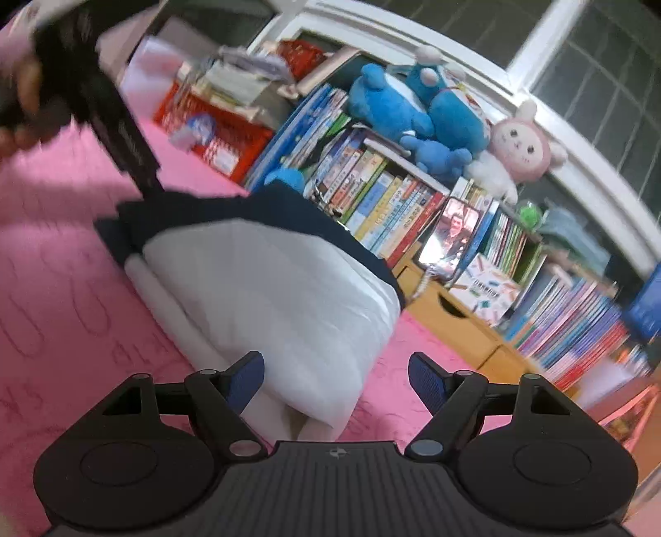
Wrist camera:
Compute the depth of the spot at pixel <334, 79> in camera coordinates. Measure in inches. about 21 inches
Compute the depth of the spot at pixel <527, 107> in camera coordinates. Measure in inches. about 22 inches
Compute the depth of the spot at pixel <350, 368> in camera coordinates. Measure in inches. about 8 inches
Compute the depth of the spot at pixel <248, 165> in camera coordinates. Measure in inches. about 23 inches
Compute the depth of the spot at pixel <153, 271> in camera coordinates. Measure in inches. about 7 inches
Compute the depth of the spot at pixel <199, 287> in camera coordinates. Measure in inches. about 7 inches
